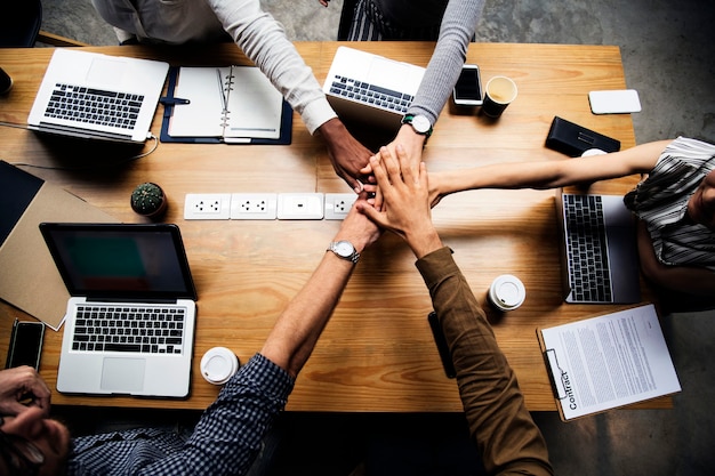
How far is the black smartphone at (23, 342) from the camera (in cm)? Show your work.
Opposite edges: (18, 319), (10, 368)
Actual size across the view: about 13.8 cm
Size in the image = sqrt((18 - 10)^2 + (368 - 319)^2) = 50 px
Focal length: about 440 px
Distance from the camera = focal length * actual size / size in the image = 440 * 13.8 / 50 = 121.4 cm
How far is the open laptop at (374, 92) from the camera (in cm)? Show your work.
Opposite edges: (326, 75), (413, 99)
Actual size across the view: about 26.9 cm
Size in the image = sqrt((413 - 326)^2 + (99 - 75)^2) = 90 px
Distance from the camera = focal length * actual size / size in the image = 440 * 26.9 / 90 = 131.5 cm
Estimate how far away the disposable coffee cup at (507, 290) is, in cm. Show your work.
Opposite edges: (488, 293), (526, 293)
Actual size across the view: about 10.5 cm
Size in the image = 526 - 488 = 38 px
Distance from the camera = focal length * actual size / size in the image = 440 * 10.5 / 38 = 121.6 cm
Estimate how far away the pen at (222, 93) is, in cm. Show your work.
Opposite edges: (219, 68), (225, 113)
Actual size across the view: about 14.5 cm
Size in the image = sqrt((225 - 219)^2 + (113 - 68)^2) = 45 px
Distance from the camera = focal length * actual size / size in the image = 440 * 14.5 / 45 = 141.8 cm
